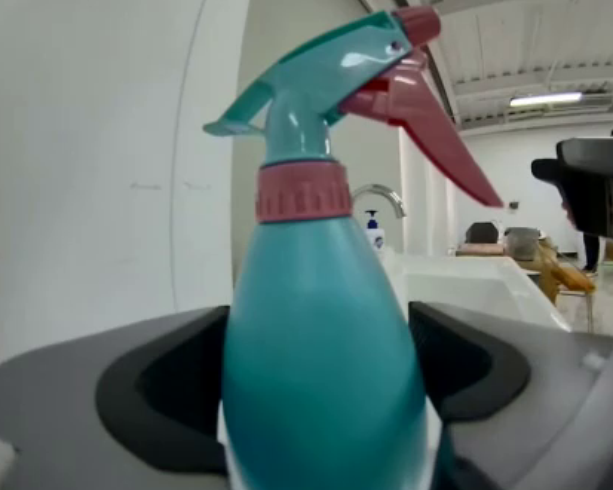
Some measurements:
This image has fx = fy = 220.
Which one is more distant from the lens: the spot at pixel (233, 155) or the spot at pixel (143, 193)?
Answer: spot at pixel (233, 155)
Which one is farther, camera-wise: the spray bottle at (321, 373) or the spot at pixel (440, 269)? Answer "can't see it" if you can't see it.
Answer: spot at pixel (440, 269)
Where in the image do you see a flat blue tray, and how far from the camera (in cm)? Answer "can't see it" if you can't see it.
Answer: can't see it
